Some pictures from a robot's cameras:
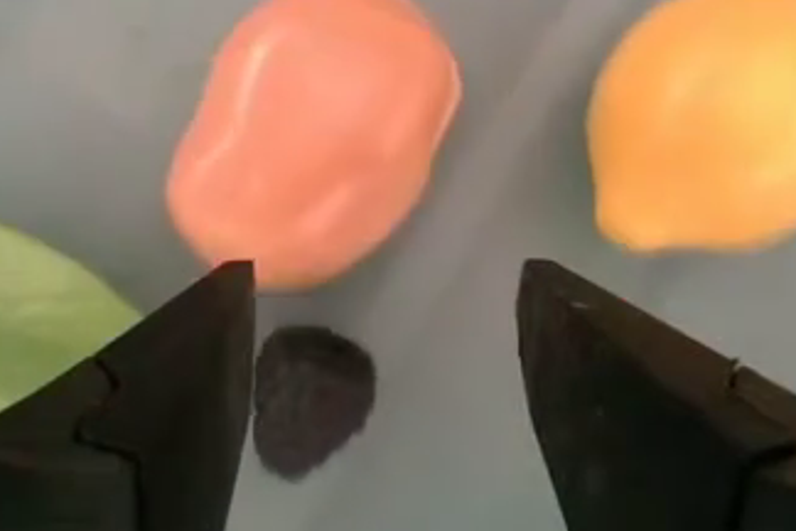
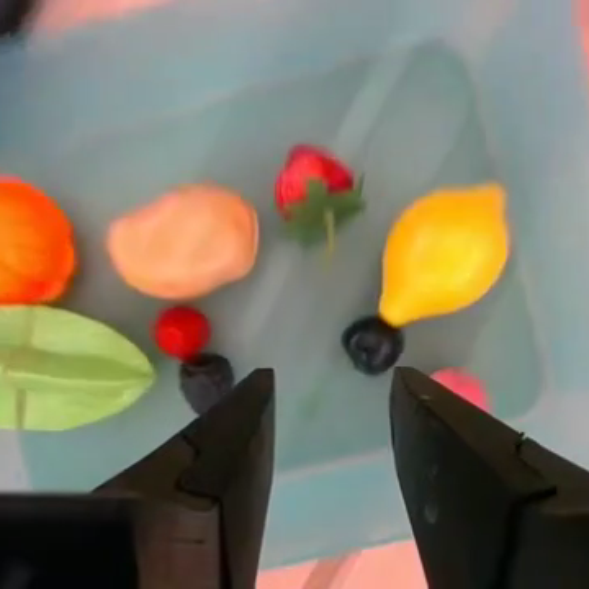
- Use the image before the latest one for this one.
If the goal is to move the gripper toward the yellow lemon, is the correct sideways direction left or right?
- Right.
